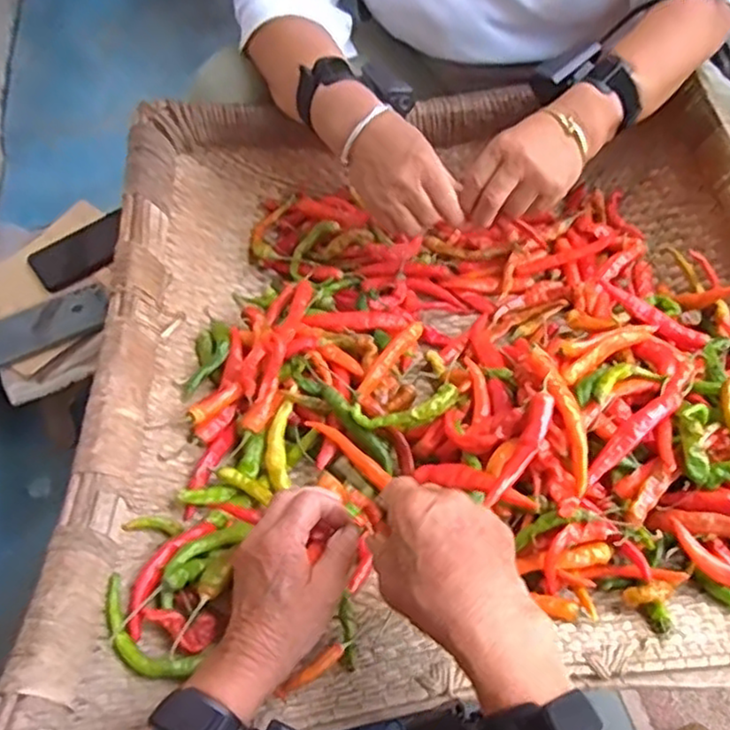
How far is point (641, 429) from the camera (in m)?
0.514
